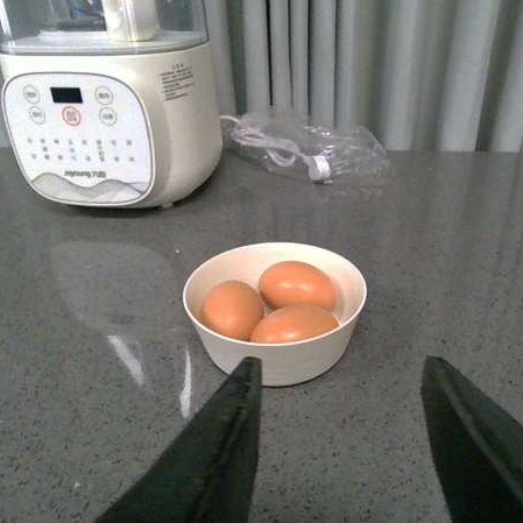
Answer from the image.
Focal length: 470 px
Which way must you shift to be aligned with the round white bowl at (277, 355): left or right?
Left, I think.

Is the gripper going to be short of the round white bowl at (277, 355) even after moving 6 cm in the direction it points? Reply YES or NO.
YES

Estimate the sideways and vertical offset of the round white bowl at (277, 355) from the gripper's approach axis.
It's 1.8 cm left and 10.3 cm down.

